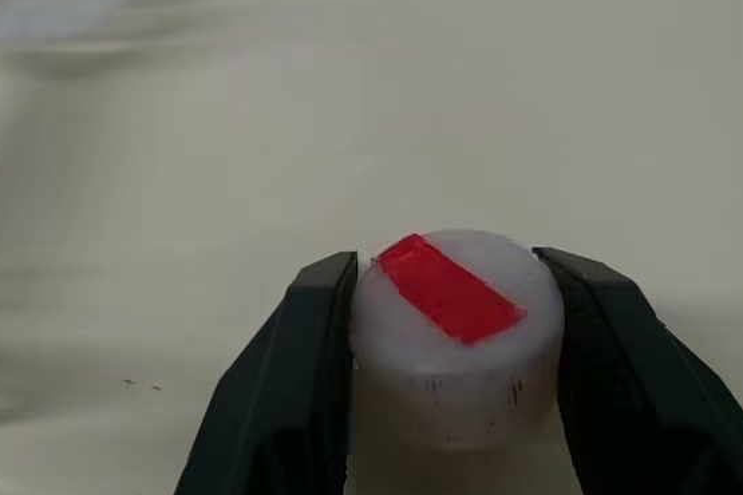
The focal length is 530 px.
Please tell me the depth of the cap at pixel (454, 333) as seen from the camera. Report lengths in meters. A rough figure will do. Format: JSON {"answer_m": 0.08}
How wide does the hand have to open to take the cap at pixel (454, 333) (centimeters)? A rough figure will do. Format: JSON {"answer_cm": 3}
